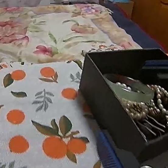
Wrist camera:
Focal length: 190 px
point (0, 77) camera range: 10 in
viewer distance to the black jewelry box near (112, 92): 7 in
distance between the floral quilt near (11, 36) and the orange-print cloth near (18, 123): 32 in
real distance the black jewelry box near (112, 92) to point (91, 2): 85 in
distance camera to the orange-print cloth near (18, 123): 8 in
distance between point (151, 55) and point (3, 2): 75 in
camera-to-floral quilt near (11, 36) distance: 35 in
